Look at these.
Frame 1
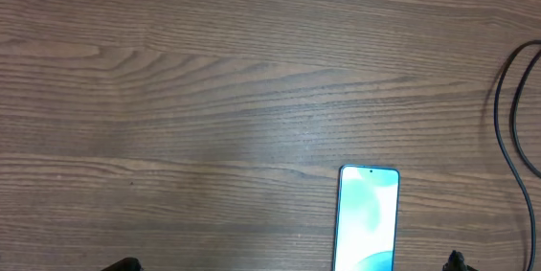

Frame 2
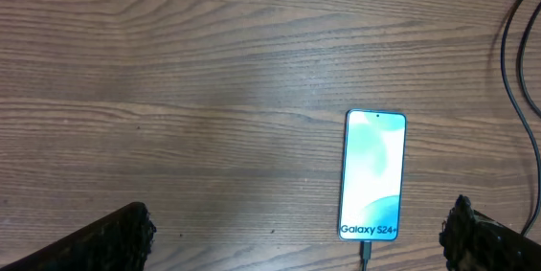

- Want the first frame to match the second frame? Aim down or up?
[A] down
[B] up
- A
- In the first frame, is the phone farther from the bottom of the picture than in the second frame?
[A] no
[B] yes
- A
